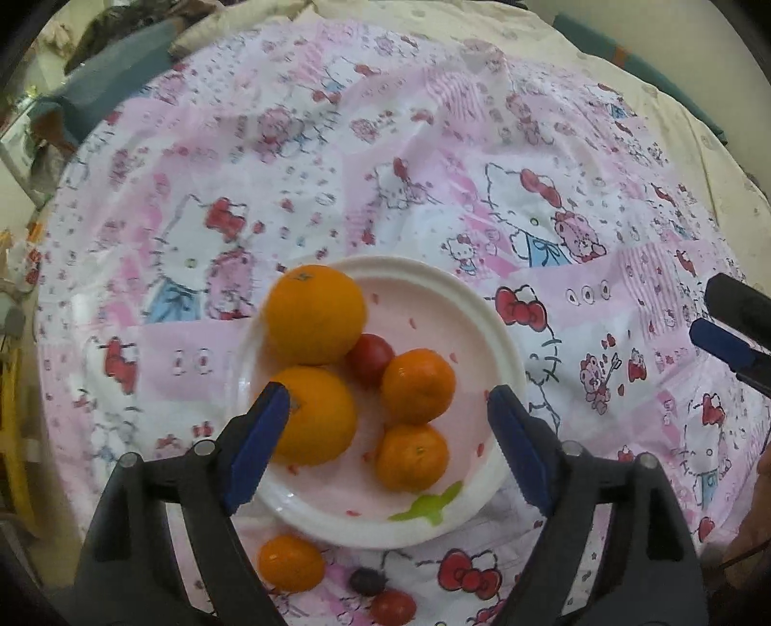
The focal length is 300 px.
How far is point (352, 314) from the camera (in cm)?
17.3
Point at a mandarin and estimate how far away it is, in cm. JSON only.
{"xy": [314, 314], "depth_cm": 16.2}
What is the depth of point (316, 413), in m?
0.145
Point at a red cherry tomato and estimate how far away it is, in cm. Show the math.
Location: (370, 355)
Edges: (357, 380), (380, 337)
Span in pixels = √((380 - 357)² + (380 - 337)²) = 49 px
Actual span ≈ 3.2 cm
Distance = focal length · actual span / span in pixels = 300 · 3.2 / 49 = 19.6 cm
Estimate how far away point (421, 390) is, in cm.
15.4
